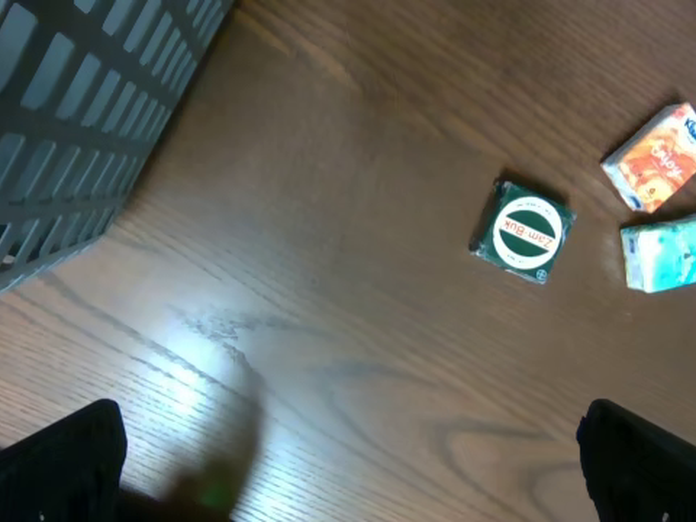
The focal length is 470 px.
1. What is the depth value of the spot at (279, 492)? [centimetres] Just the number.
39.9
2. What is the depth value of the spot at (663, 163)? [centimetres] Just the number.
36.0
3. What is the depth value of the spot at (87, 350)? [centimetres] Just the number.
37.1
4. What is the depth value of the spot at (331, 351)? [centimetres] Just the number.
38.8
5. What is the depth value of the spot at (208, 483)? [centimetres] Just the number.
39.3
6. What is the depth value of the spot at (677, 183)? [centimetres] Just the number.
36.3
